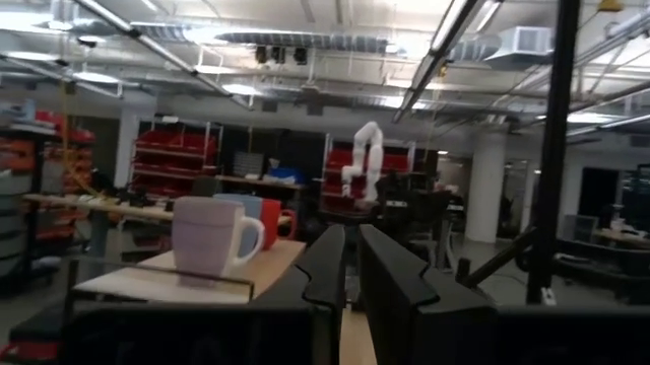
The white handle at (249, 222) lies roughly 327 mm from the fingertips.
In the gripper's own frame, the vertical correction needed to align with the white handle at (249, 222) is 131 mm down.
